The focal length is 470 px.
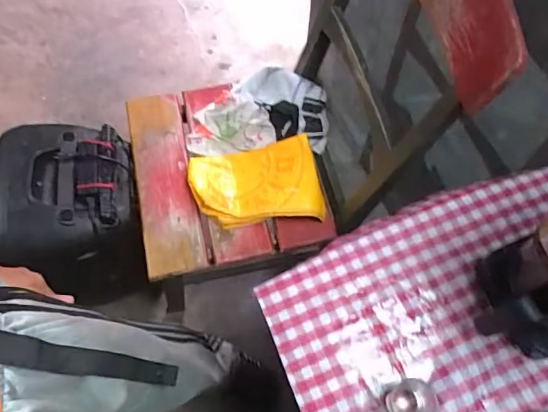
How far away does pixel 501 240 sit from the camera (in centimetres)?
62.0

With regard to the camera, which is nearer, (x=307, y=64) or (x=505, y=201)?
(x=505, y=201)

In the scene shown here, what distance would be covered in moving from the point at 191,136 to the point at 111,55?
0.77 metres

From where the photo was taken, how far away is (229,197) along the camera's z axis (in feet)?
2.91

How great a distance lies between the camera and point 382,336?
1.917 feet

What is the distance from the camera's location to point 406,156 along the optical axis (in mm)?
713

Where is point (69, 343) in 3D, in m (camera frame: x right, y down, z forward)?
(-0.196, 0.131, 0.449)

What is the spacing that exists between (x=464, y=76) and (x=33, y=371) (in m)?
0.57

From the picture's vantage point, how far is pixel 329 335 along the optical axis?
1.909ft

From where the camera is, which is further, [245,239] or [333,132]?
[333,132]

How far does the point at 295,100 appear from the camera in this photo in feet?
3.14

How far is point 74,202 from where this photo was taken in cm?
87.0

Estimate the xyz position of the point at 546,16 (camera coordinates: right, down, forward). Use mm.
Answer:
(365, -254, 626)

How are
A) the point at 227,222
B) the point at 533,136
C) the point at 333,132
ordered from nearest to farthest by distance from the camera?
the point at 533,136 → the point at 227,222 → the point at 333,132

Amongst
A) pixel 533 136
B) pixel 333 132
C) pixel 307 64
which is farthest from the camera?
pixel 333 132

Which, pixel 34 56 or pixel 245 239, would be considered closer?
pixel 245 239

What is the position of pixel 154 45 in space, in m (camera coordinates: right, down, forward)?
(-0.407, -0.547, 1.562)

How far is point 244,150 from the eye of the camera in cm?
95.0

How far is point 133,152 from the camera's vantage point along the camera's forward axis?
3.092 ft

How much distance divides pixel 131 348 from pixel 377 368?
29.0 centimetres

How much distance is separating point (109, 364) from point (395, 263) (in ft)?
1.20

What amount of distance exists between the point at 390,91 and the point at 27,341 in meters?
0.90

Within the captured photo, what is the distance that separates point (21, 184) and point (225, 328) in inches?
24.32
